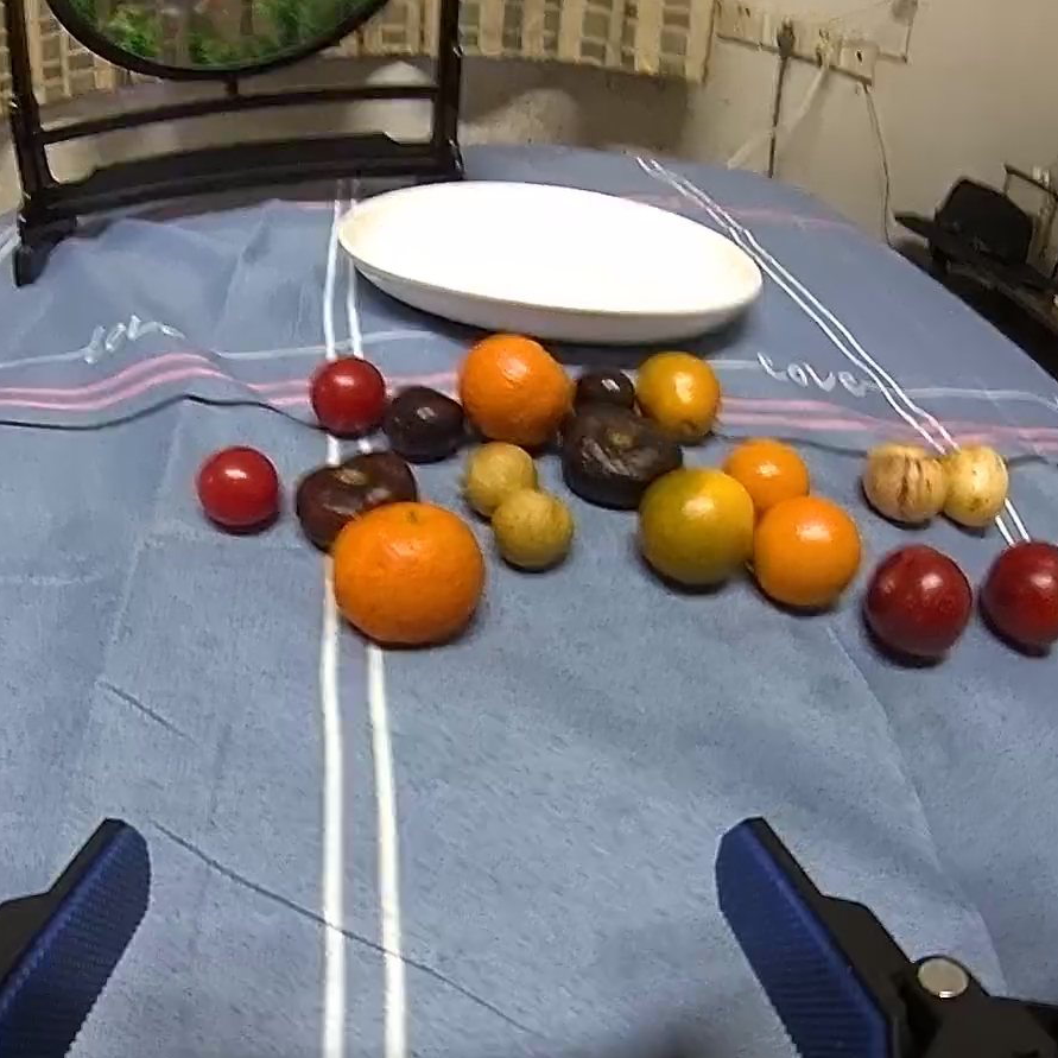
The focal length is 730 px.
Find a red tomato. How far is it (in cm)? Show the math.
Location: (235, 479)
Edge pixels: (238, 447), (238, 531)
Apparent size = 531 − 447 = 84 px
True size ≈ 2.9 cm
Distance from the camera = focal length × true size ÷ apparent size = 730 × 2.9 ÷ 84 = 25.2 cm
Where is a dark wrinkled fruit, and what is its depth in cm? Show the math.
Location: (334, 495)
Edge pixels: (299, 522), (405, 461)
Apparent size = √((405 − 299)² + (522 − 461)²) = 122 px
True size ≈ 4.1 cm
Distance from the camera = focal length × true size ÷ apparent size = 730 × 4.1 ÷ 122 = 24.5 cm
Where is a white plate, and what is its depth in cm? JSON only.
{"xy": [538, 259], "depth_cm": 43.2}
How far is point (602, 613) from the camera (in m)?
0.23
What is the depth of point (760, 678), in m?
0.20
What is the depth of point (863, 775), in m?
0.18
